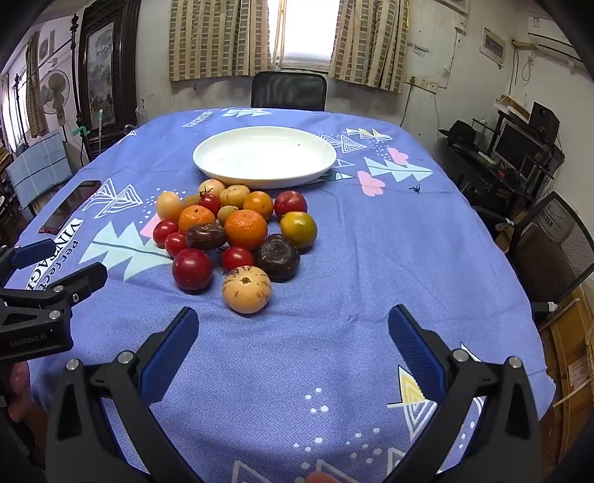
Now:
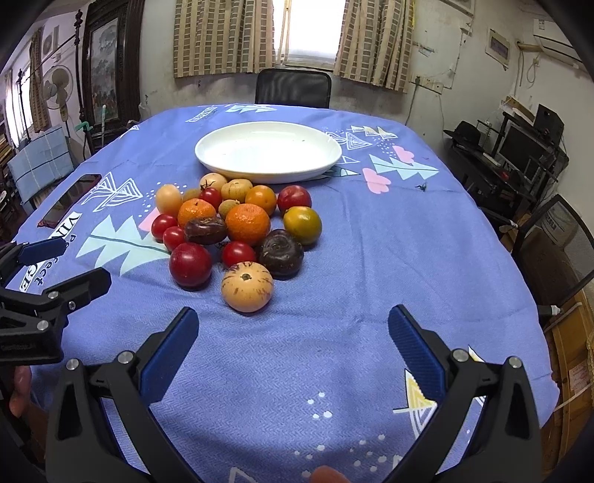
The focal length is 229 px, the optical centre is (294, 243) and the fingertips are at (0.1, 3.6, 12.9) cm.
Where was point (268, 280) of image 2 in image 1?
[267, 283]
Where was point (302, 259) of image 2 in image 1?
[298, 263]
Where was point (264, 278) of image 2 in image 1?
[262, 281]
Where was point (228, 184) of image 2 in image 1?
[226, 191]
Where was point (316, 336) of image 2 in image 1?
[312, 335]
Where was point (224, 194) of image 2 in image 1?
[222, 200]
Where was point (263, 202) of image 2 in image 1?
[260, 208]
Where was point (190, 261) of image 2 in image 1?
[192, 266]
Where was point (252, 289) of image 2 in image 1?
[251, 292]
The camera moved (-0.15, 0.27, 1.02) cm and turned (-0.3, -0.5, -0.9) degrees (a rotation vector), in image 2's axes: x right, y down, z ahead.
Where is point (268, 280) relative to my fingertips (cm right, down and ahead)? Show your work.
Same point in image 1: (267, 283)
Lens distortion: small
Without the rotation = (267, 283) rotated by (0.3, 0.5, 0.9) degrees = (268, 281)
Parallax in y = 281 - 280 = 1 px, too small to triangulate
Depth by eye ~ 17.7 cm
Right of the camera = (x - centre x) * depth / focal length = (268 - 294) * 17.7 / 229 = -2.0 cm
Down from the camera = (y - centre y) * depth / focal length = (280 - 243) * 17.7 / 229 = 2.9 cm
Offset = (right, down, depth) - fingertips = (-2.0, 2.9, 17.7) - (0.1, 3.6, 12.9) = (-2.1, -0.7, 4.8) cm
Between the fingers? no
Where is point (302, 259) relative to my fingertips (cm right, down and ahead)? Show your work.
Same point in image 1: (298, 263)
Lens distortion: small
Without the rotation = (298, 263) rotated by (0.3, 0.5, 0.9) degrees = (300, 262)
Parallax in y = 262 - 259 = 3 px, too small to triangulate
Depth by eye ~ 21.3 cm
Right of the camera = (x - centre x) * depth / focal length = (302 - 294) * 21.3 / 229 = 0.7 cm
Down from the camera = (y - centre y) * depth / focal length = (259 - 243) * 21.3 / 229 = 1.5 cm
Offset = (right, down, depth) - fingertips = (0.7, 1.5, 21.3) - (0.1, 3.6, 12.9) = (0.6, -2.1, 8.4) cm
Between the fingers? no
